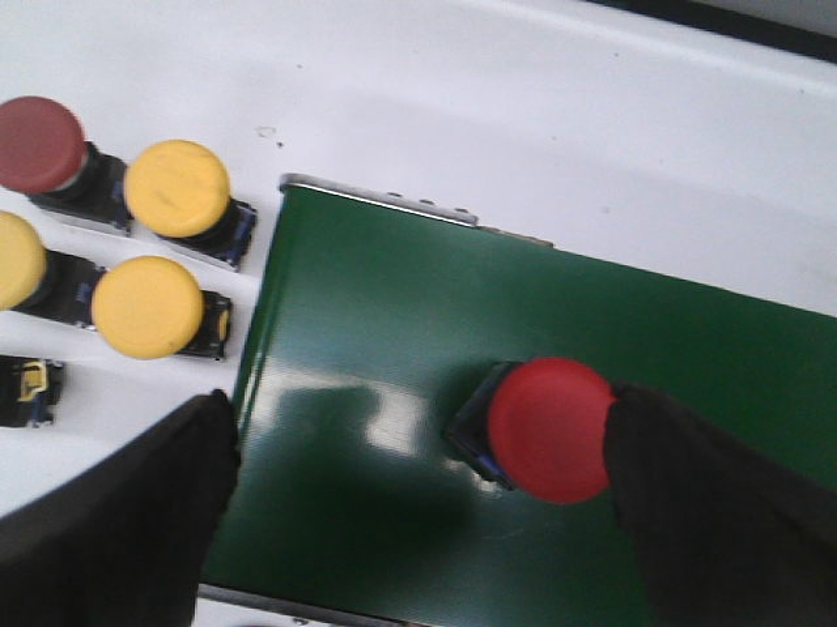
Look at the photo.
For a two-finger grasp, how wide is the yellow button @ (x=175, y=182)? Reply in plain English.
Measured across, the yellow button @ (x=175, y=182) comes to 1.5 inches.

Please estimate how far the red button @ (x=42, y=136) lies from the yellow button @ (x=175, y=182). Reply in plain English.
distance from the red button @ (x=42, y=136) to the yellow button @ (x=175, y=182) is roughly 2.0 inches

